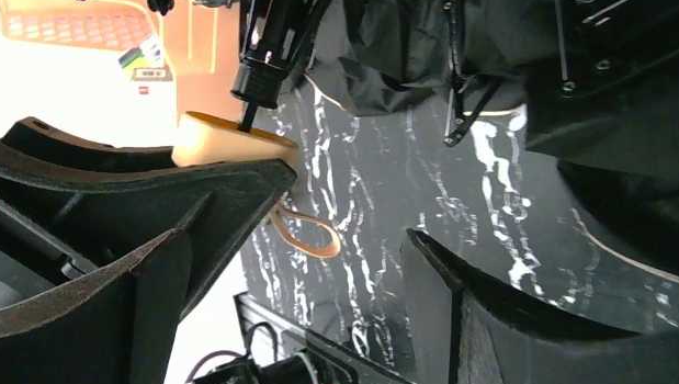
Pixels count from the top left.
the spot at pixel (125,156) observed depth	21.1 centimeters.
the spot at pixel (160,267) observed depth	12.0 centimeters.
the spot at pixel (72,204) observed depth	17.7 centimeters.
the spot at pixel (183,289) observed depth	14.2 centimeters.
